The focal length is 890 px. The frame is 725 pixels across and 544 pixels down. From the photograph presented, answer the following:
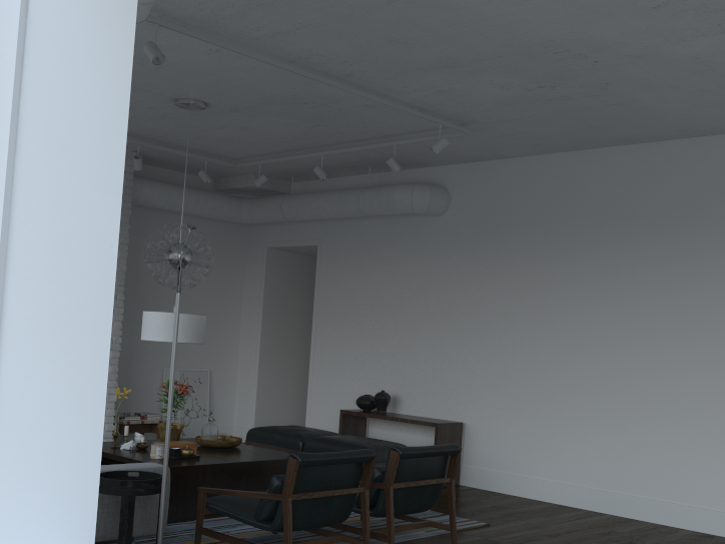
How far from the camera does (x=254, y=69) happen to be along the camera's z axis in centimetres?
640

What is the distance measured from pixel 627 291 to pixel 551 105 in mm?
1885

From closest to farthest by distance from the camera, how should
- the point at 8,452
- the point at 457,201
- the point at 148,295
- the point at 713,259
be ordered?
1. the point at 8,452
2. the point at 713,259
3. the point at 457,201
4. the point at 148,295

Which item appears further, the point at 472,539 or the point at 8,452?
the point at 472,539

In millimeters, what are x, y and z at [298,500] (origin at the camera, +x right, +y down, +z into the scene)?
(-367, 1324, 5139)

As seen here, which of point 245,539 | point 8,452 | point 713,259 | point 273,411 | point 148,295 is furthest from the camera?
point 273,411

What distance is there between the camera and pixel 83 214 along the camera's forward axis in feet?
9.11

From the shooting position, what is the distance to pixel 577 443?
25.5 ft

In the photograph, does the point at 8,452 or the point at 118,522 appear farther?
the point at 118,522

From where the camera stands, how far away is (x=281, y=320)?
1134 centimetres

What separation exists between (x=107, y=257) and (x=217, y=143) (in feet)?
20.8

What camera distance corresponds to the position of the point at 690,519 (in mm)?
6951

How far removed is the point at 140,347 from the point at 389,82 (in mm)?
5293

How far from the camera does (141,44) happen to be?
6.05m

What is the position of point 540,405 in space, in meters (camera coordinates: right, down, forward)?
(1.64, 1.23, 8.10)

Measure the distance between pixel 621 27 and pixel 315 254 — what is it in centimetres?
695

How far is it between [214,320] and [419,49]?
618 cm

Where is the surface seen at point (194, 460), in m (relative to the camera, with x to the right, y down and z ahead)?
(-1.23, 1.38, 6.57)

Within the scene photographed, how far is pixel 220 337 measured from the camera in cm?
1117

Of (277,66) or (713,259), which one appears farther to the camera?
(713,259)

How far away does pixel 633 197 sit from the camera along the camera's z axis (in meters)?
7.64

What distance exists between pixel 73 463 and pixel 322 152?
248 inches

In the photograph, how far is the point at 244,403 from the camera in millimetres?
11183
